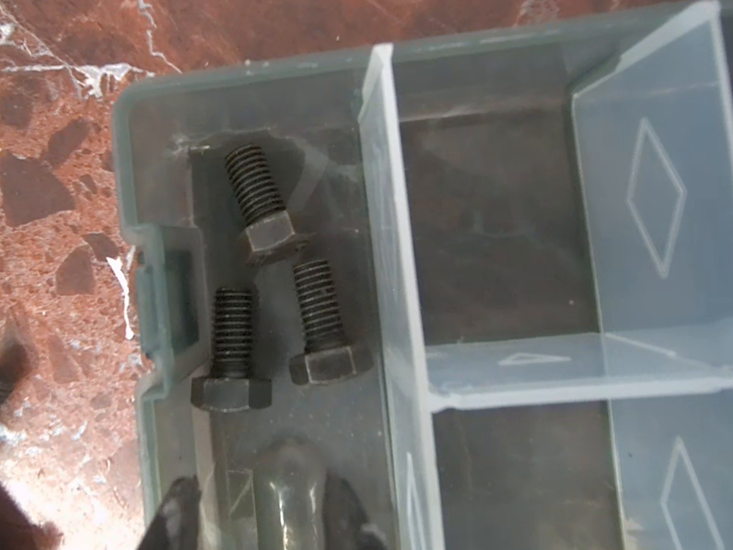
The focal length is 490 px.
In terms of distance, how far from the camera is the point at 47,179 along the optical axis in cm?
15.4

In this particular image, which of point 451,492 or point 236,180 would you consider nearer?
point 236,180

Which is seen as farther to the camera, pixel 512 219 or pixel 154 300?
pixel 512 219

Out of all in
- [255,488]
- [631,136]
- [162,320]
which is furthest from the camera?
[255,488]

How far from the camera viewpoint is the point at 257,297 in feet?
0.526

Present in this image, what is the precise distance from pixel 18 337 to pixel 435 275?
144mm

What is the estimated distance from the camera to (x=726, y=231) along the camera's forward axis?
0.119m

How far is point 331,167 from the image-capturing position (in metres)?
0.162

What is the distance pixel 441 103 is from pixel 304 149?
45mm

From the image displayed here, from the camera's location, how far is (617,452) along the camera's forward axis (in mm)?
173

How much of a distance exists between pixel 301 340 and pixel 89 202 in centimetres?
8.6

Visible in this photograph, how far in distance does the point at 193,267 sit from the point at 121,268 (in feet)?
0.108

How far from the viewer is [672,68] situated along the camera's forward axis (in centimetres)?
12.6

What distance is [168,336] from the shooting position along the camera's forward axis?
114 mm

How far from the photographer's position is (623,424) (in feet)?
0.549

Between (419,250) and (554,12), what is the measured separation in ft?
0.277

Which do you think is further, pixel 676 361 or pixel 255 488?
pixel 255 488

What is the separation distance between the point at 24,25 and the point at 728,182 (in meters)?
0.206

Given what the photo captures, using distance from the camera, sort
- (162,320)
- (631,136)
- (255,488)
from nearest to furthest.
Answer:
(162,320) < (631,136) < (255,488)

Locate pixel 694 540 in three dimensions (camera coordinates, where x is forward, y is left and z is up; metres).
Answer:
(0.144, -0.073, -0.057)

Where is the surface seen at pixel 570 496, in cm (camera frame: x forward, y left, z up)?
(17.5, -5.8, -6.1)

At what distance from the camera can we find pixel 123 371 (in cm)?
16.0

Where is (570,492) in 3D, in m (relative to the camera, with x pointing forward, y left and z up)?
(0.175, -0.058, -0.060)
